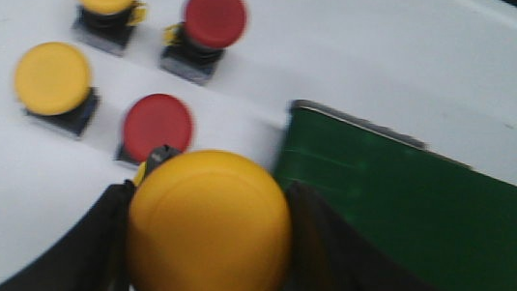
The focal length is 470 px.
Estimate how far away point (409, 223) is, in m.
0.266
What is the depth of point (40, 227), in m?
0.293
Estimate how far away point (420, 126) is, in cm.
36.3
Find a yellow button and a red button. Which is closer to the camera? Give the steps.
Yellow button: at (51, 72), depth ≈ 24.3 cm
Red button: at (215, 12), depth ≈ 26.9 cm
Depths: 24.3 < 26.9
Closer: yellow button
